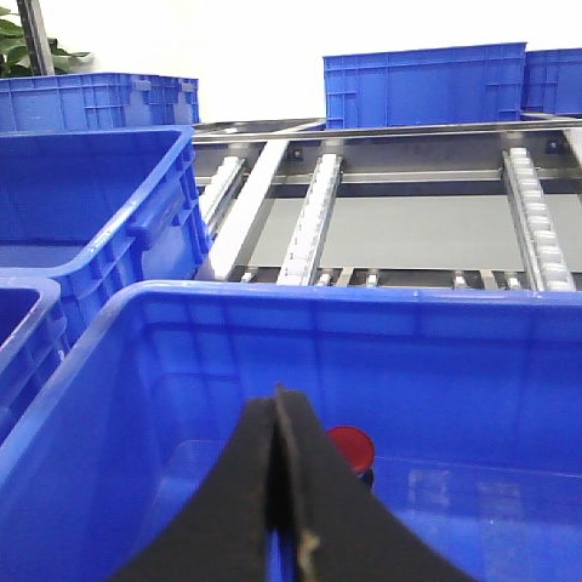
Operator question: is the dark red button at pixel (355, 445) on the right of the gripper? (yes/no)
yes
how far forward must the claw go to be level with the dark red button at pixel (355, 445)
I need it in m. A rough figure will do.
0.24 m
